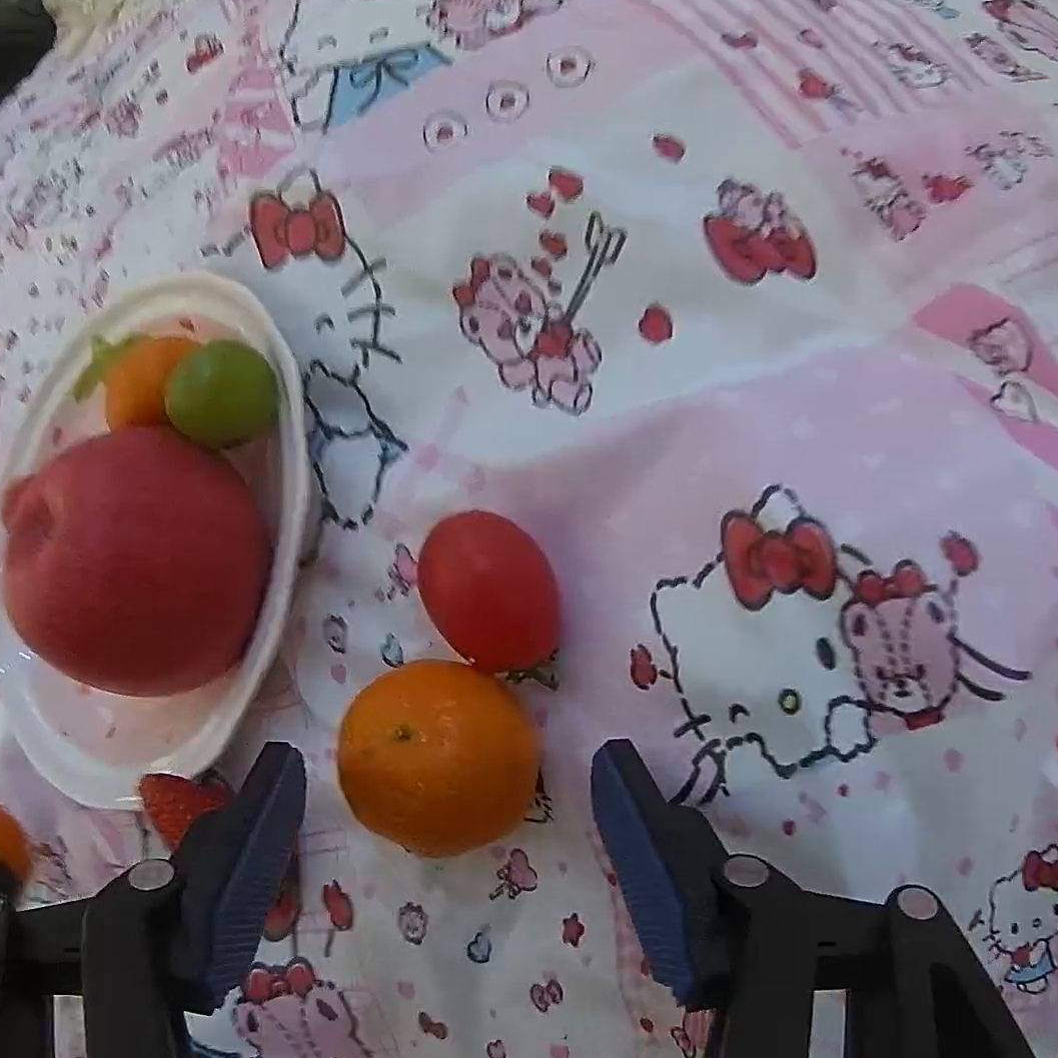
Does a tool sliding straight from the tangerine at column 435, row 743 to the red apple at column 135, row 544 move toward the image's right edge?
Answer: no
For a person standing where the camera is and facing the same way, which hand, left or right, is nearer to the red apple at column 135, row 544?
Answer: left
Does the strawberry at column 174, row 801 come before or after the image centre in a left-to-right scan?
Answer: before
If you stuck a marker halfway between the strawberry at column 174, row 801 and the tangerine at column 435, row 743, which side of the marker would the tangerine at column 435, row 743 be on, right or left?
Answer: right
